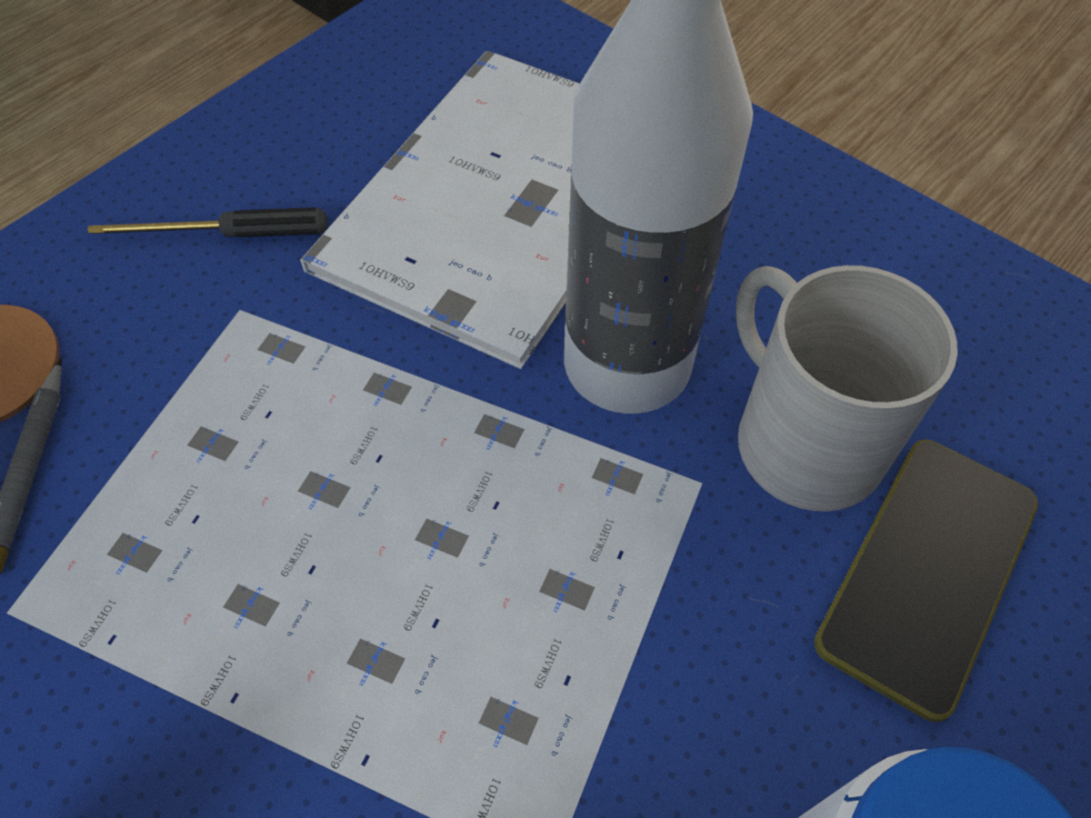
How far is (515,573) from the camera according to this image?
48.5cm

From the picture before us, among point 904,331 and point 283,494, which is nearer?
point 904,331

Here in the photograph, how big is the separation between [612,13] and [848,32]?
1.595 feet

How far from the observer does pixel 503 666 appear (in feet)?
1.507

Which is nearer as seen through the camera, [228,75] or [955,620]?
[955,620]

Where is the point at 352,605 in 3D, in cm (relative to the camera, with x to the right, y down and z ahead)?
(-9.8, 9.9, 47.5)

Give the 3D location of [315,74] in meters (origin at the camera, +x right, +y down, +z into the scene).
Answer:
(-0.169, -0.245, 0.691)

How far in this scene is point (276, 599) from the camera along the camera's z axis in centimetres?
47.7

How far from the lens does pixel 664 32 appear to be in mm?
350

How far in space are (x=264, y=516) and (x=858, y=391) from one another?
334 mm

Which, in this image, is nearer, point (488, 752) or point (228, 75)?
point (488, 752)

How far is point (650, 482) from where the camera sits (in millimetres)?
514

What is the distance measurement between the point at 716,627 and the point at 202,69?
1.763 meters

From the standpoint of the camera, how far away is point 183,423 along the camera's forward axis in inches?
20.93

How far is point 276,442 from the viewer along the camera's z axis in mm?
526

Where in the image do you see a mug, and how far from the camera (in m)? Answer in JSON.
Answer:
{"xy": [852, 356], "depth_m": 0.513}

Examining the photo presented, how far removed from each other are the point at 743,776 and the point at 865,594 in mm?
110

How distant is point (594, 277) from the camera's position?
0.452m
